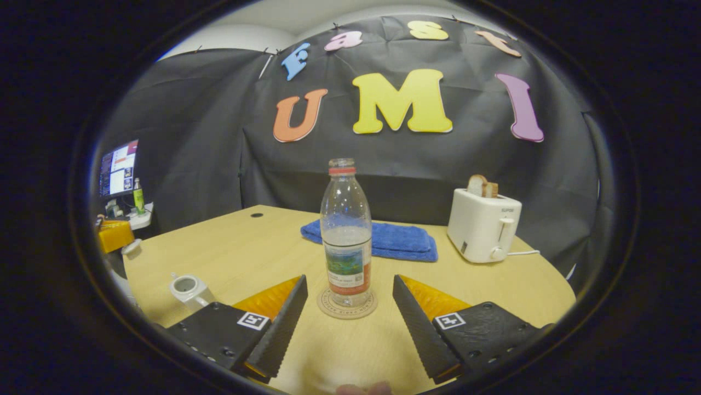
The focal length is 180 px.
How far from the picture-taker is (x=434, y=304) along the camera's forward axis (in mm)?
90

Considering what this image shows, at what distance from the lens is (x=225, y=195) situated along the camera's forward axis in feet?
2.950

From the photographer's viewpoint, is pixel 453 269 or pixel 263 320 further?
pixel 453 269

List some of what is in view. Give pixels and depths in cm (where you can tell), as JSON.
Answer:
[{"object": "folded blue towel", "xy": [383, 240], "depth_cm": 39.6}, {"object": "white toaster", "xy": [482, 226], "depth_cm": 29.3}, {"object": "white teapot", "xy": [187, 287]}, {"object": "clear water bottle", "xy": [346, 241]}, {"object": "round coaster", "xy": [348, 312], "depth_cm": 20.8}]

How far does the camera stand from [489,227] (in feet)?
0.926

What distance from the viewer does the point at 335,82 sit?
0.613m

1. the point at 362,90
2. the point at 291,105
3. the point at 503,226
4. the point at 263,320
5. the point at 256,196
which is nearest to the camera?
the point at 263,320

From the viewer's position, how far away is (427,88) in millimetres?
459

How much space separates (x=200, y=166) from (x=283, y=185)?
1.850ft

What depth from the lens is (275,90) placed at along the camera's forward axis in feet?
2.466

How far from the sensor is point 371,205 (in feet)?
2.219

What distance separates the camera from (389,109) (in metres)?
0.551

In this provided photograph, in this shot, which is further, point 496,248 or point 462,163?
point 462,163

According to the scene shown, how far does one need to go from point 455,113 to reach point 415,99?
0.155 metres

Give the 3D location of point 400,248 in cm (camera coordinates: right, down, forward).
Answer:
(11.1, 8.1, 36.8)

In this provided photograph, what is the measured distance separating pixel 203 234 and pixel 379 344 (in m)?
0.601

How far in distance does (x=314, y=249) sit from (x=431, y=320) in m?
0.352

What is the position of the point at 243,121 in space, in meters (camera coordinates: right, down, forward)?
(-0.648, -0.650, 0.839)
